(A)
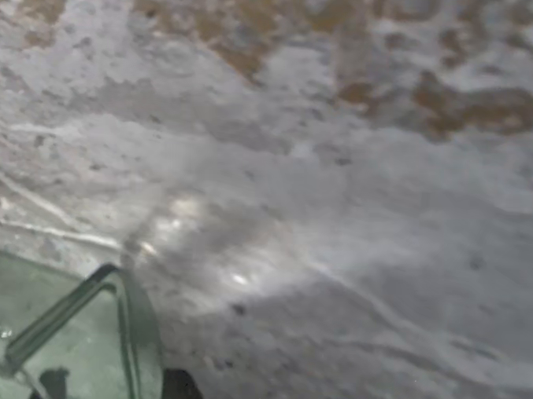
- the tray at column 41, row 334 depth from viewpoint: 9.1 cm
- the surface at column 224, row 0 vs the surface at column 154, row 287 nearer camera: the surface at column 224, row 0
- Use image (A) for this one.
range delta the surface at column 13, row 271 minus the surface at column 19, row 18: 2.2 cm
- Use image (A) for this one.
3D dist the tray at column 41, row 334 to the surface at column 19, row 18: 5.4 cm
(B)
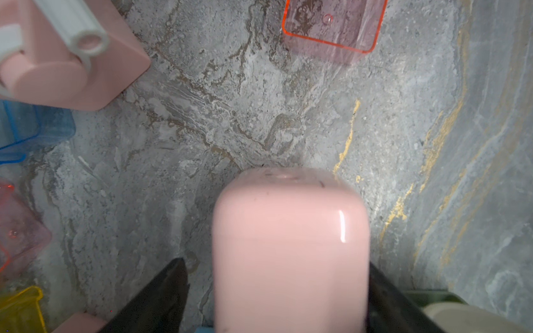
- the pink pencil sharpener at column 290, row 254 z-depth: 6.8 cm
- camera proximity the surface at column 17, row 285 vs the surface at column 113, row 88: the surface at column 113, row 88
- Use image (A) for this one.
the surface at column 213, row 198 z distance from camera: 9.0 cm
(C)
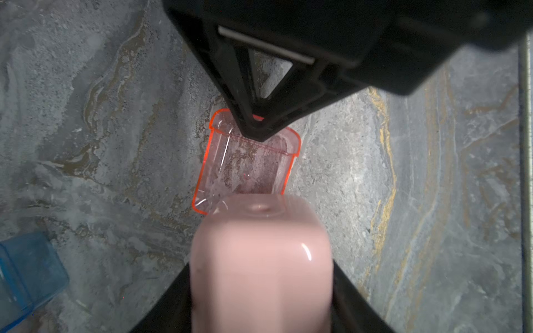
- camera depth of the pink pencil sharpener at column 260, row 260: 6.6 cm
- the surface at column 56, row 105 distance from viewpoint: 14.3 cm
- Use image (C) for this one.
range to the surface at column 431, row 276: 13.7 cm
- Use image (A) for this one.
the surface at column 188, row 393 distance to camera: 9.2 cm
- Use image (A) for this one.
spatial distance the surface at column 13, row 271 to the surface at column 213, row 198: 5.1 cm
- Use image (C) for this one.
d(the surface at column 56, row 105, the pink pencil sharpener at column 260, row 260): 19.0 cm
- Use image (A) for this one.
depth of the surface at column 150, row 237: 9.7 cm
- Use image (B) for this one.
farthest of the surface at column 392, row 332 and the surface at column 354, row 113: the surface at column 354, row 113
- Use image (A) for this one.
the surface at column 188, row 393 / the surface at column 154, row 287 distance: 1.9 cm
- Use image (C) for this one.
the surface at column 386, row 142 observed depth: 13.5 cm
